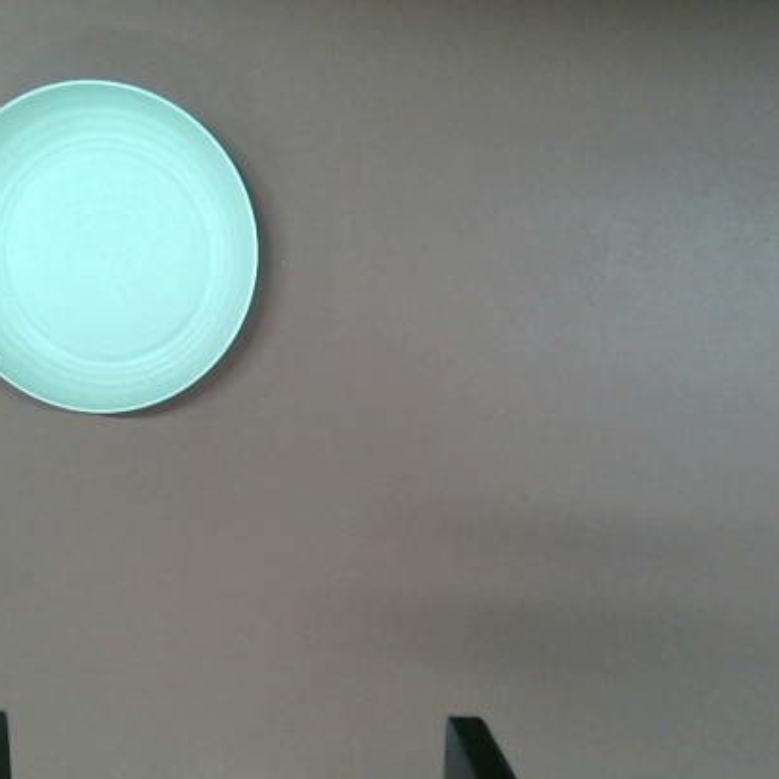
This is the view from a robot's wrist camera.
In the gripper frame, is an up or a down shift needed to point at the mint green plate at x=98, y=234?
up

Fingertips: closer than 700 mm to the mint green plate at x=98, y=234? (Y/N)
Y

